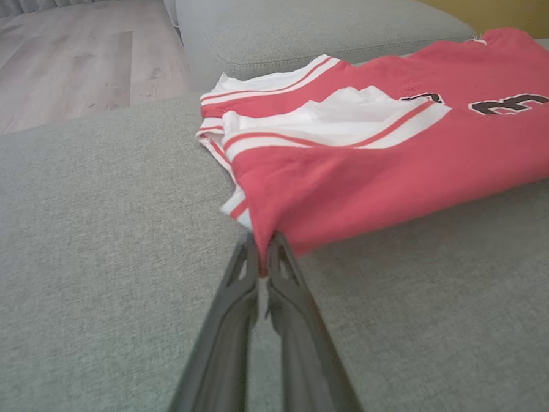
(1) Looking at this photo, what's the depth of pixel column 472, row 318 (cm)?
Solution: ~13.5 centimeters
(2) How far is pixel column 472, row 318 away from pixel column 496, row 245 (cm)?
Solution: ~4.8 centimeters
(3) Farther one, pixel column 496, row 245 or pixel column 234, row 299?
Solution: pixel column 496, row 245
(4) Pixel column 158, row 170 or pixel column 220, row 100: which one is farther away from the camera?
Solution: pixel column 220, row 100
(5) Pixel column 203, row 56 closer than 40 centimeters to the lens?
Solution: no
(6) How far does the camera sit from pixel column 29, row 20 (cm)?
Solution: ~233.5 centimeters
